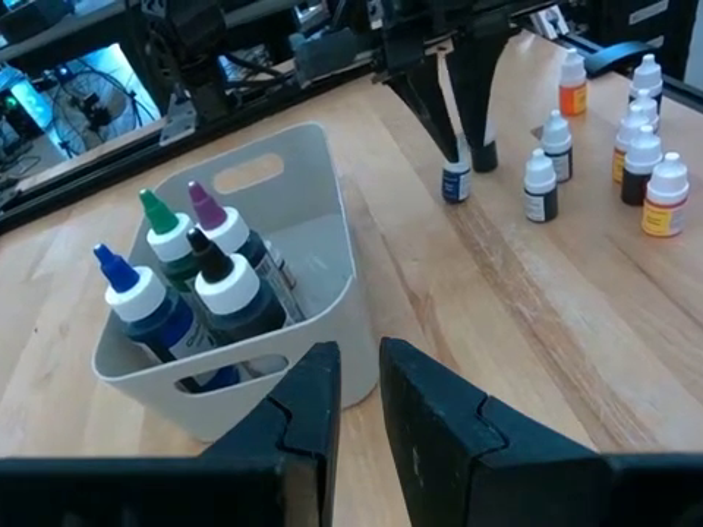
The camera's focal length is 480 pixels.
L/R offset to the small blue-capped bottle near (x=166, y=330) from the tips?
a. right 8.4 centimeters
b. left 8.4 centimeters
b.
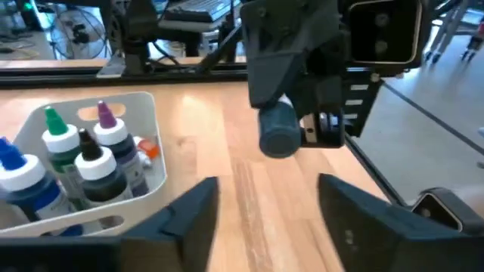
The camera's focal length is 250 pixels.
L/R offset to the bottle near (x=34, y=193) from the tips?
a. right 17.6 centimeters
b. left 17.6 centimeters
b.
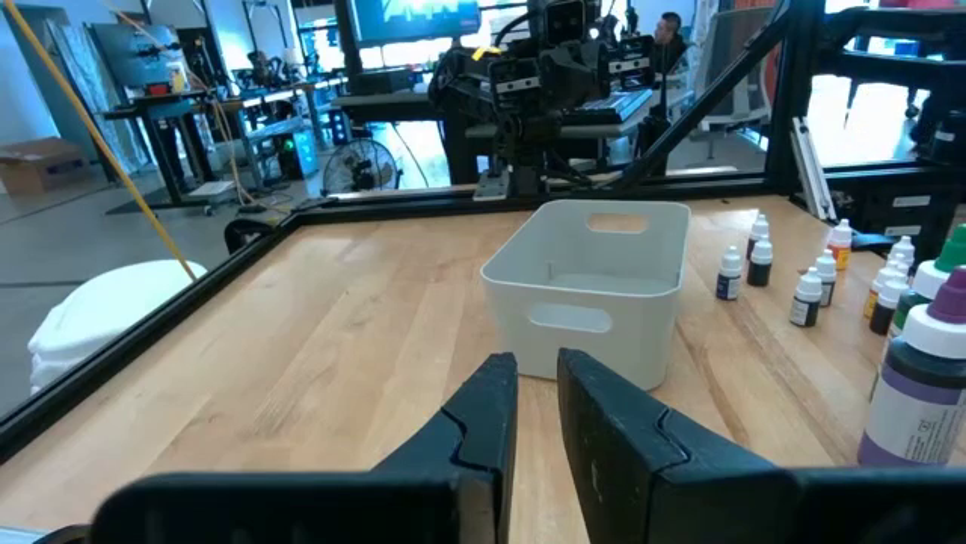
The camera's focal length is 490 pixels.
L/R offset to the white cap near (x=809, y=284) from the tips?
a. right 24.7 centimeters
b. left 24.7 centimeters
a.
